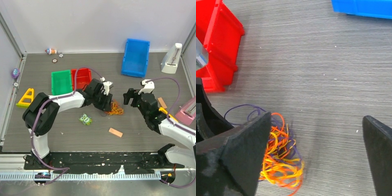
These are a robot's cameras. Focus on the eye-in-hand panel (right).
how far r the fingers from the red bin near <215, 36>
26.0 cm

